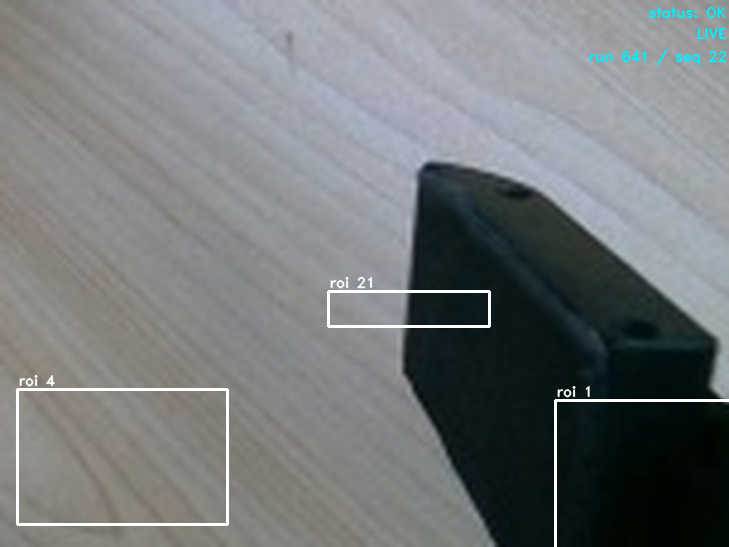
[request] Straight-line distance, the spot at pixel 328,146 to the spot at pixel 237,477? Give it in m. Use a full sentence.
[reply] The spot at pixel 328,146 and the spot at pixel 237,477 are 0.072 m apart.
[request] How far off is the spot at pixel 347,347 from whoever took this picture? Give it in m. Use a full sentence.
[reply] Seen from the camera, the spot at pixel 347,347 lies at a depth of 0.221 m.
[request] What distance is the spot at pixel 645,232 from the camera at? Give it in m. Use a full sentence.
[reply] The z-distance from the camera to the spot at pixel 645,232 is 0.240 m.
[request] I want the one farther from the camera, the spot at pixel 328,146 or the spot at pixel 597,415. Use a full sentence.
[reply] Of the spot at pixel 328,146 and the spot at pixel 597,415, the camera is farther from the spot at pixel 328,146.
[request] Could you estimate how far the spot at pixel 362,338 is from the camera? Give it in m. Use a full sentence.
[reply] The camera sees the spot at pixel 362,338 at a depth of 0.222 m.
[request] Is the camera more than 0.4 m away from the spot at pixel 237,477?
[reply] No
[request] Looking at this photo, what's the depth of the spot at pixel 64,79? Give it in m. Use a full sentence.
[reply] Along the camera's viewing axis, the spot at pixel 64,79 is 0.216 m out.
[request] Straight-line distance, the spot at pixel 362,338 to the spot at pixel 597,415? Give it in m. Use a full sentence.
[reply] The spot at pixel 597,415 lies at a distance from the spot at pixel 362,338 of about 0.145 m.
